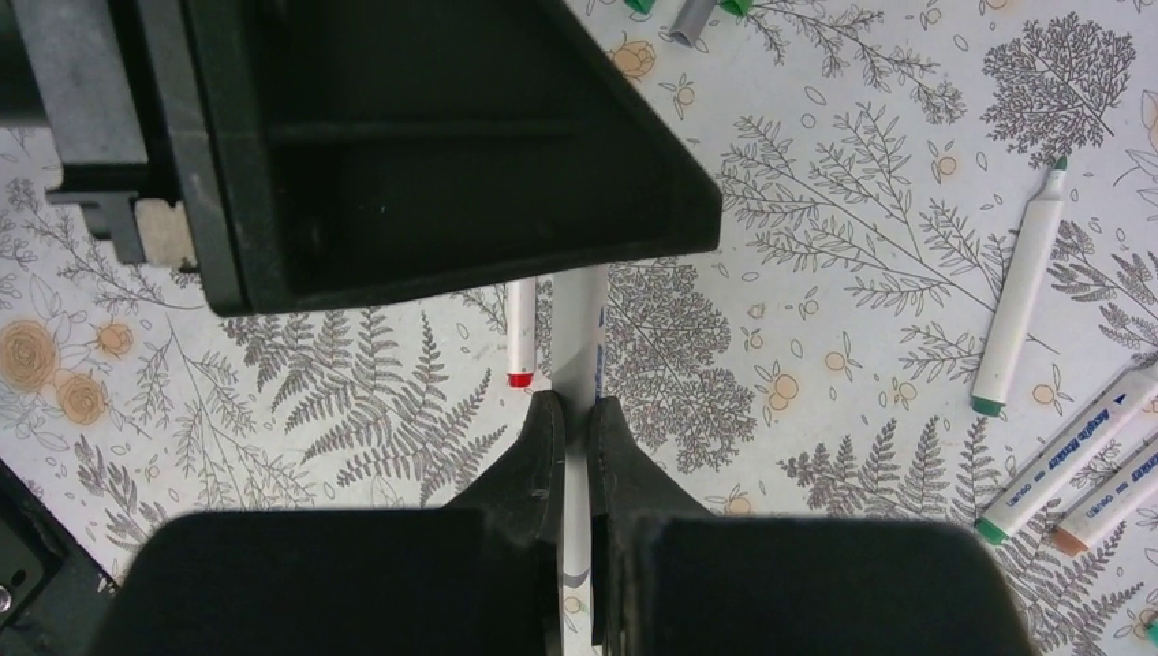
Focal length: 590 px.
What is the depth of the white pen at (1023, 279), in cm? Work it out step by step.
Physical span ≈ 11.1 cm
Opposite edges: (984, 414), (1059, 159)
Span in the image = √((1059 − 984)² + (414 − 159)²) = 266 px
Distance from the camera = focal length × physical span / span in the image = 590 × 11.1 / 266 = 24.6 cm
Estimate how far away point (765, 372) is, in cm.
26.9
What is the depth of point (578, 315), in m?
0.13
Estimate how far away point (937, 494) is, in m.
0.26
